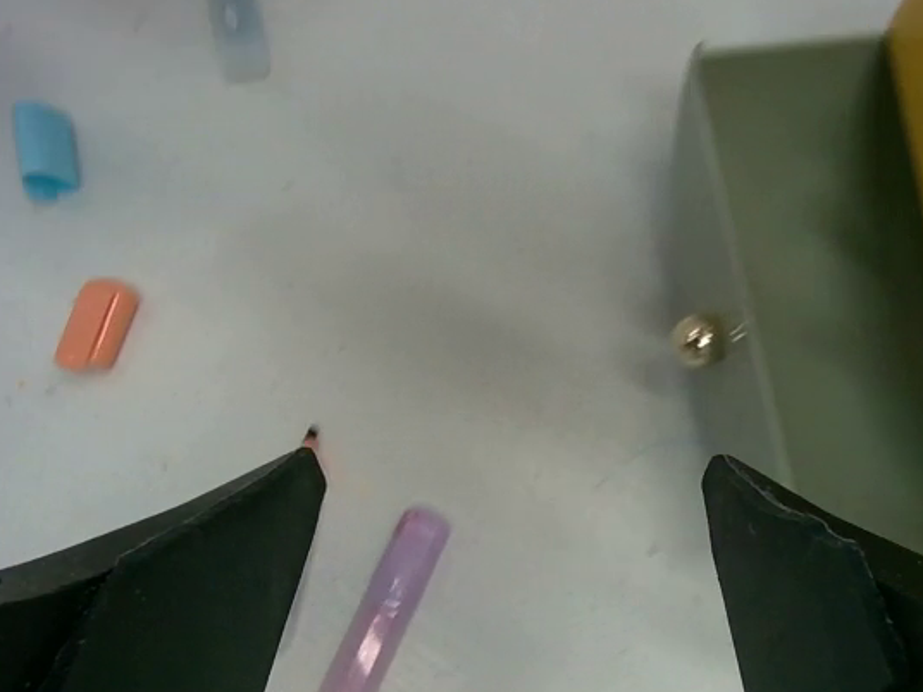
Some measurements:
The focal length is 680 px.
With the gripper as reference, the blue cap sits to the left.
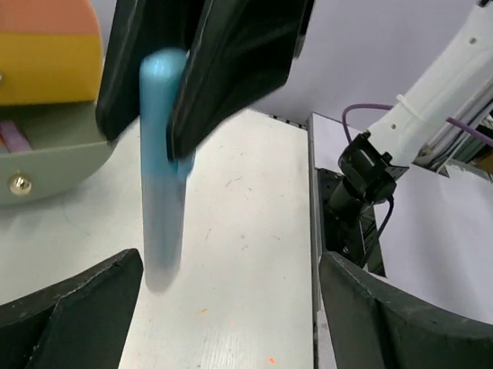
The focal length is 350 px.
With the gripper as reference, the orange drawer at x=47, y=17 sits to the left.
